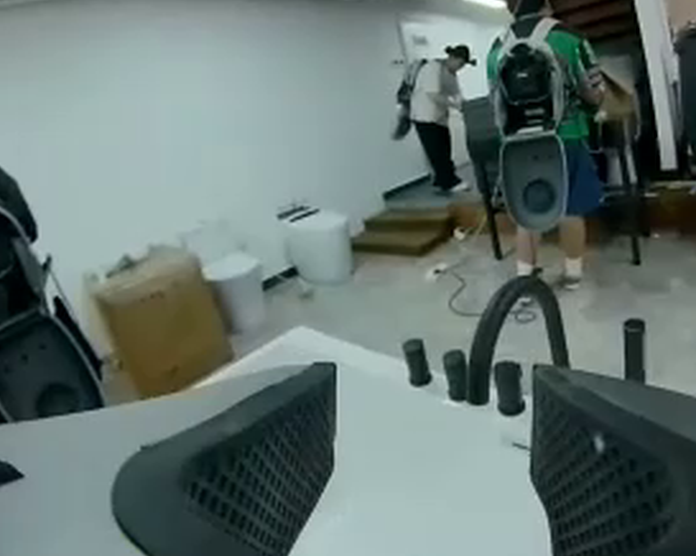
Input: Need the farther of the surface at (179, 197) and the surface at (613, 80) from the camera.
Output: The surface at (179, 197)
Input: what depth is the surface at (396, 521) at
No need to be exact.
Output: 54 cm
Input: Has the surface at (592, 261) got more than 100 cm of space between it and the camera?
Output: Yep
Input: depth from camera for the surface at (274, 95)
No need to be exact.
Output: 317 cm
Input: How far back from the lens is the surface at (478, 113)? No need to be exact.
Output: 277 cm
